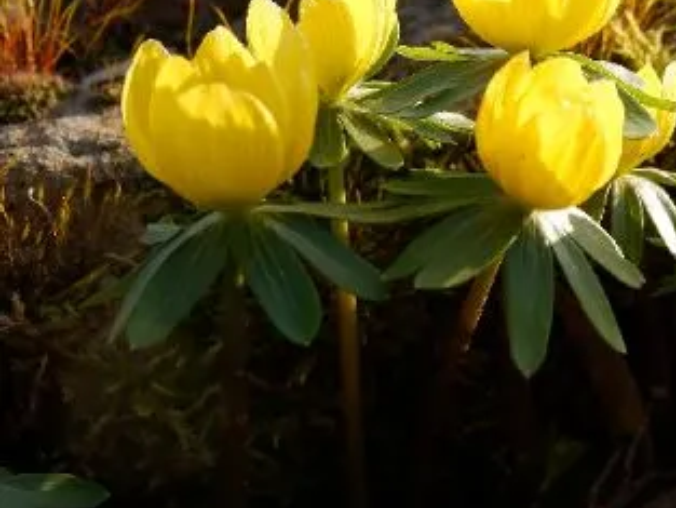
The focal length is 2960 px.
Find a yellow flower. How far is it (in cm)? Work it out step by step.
Pixel: (225, 111)
Endpoints: (145, 167), (307, 50)
Apparent size = sqrt((307 - 145)^2 + (167 - 50)^2) = 200 px
Actual size: about 2.8 cm
Distance = focal length * actual size / apparent size = 2960 * 2.8 / 200 = 41.4 cm
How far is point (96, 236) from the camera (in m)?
0.487
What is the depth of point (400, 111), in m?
0.447
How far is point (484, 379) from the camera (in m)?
0.493
